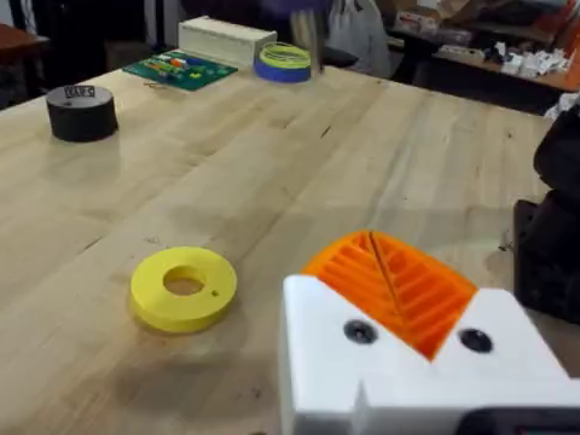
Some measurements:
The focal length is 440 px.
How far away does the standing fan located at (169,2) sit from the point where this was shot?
Standing fan not found
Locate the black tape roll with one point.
(82,111)
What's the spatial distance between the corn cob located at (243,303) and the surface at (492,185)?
Corn cob not found
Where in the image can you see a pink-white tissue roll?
Not visible
